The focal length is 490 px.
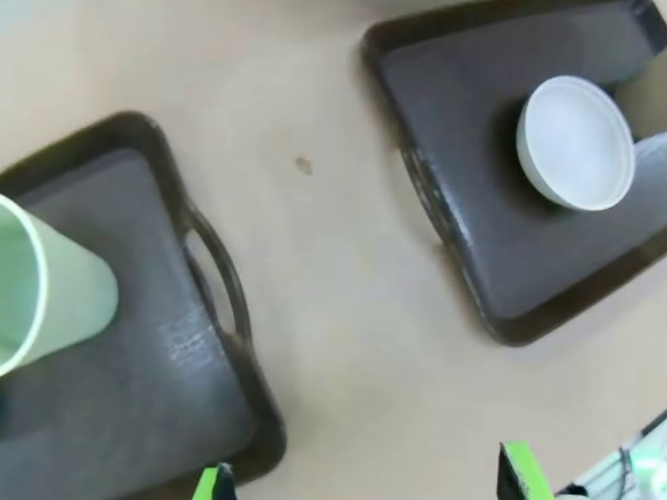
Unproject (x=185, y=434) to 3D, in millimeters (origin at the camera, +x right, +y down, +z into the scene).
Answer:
(-110, 136, 333)

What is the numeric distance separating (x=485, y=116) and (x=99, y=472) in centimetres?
42.6

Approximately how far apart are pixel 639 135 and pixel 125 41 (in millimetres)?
474

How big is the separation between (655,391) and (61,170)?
24.46 inches

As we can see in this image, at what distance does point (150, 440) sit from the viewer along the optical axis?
1.064 feet

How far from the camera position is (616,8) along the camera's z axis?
0.440 meters

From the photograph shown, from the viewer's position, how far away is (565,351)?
1.391 feet

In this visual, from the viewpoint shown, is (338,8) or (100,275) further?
(338,8)

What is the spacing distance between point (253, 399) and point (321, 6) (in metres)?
0.337

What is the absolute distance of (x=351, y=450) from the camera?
373 millimetres

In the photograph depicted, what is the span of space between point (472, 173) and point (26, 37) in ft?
1.290

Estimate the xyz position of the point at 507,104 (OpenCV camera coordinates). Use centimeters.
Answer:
(15.4, -13.1, 40.4)

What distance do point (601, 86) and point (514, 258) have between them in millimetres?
210

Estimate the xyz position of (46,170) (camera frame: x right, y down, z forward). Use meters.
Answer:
(-0.212, -0.063, 0.318)

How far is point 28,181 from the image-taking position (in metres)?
0.314

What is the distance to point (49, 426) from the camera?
30.2 cm

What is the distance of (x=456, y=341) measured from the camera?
1.327 feet

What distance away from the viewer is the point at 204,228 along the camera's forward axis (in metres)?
0.354

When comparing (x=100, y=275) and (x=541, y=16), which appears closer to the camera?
(x=100, y=275)

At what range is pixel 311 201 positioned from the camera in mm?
382

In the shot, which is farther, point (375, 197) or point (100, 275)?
point (375, 197)
